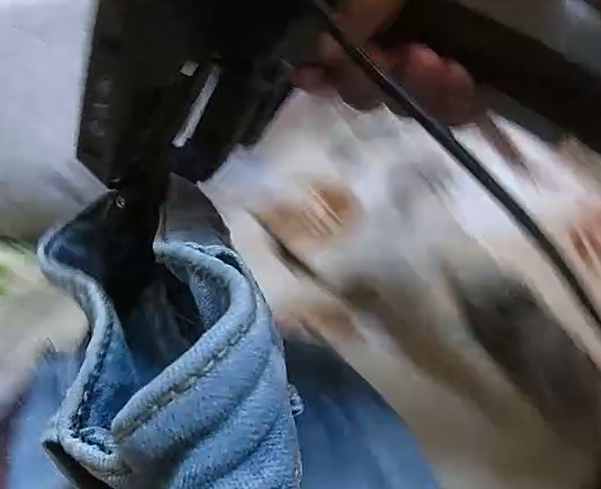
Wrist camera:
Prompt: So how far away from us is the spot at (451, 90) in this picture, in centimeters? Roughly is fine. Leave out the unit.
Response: 14

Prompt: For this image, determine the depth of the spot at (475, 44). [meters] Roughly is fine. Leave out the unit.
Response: 0.13

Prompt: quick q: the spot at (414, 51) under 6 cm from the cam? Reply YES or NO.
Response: NO

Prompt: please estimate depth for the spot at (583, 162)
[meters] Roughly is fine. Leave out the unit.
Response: 0.45

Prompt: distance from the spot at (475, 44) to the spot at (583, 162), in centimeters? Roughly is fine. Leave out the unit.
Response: 40

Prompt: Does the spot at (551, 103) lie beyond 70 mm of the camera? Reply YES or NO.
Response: YES

